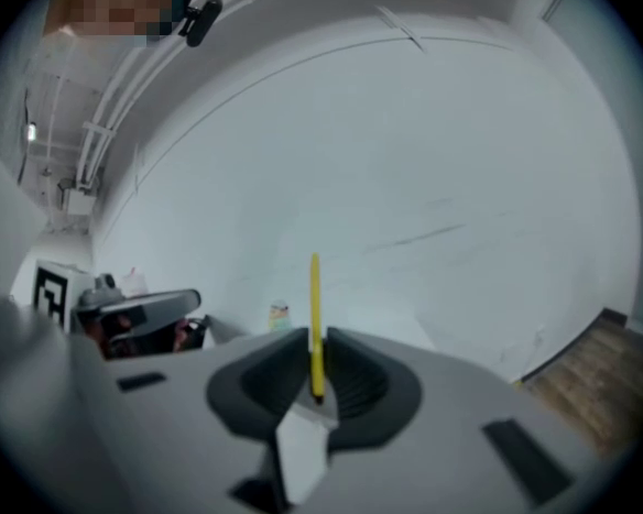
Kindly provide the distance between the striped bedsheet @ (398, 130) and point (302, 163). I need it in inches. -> I can't see the striped bedsheet here.
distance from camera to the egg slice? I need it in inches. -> I can't find the egg slice in this picture.
